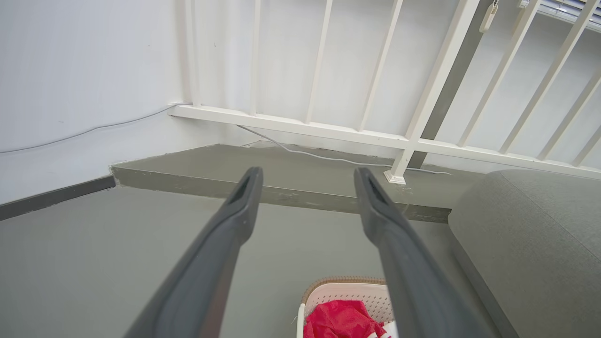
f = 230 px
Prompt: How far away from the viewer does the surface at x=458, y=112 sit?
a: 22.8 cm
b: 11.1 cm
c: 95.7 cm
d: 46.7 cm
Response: c

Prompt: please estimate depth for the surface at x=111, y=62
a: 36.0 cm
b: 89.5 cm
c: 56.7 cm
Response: c

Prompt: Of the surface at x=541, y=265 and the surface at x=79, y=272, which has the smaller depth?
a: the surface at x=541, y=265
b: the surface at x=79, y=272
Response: a

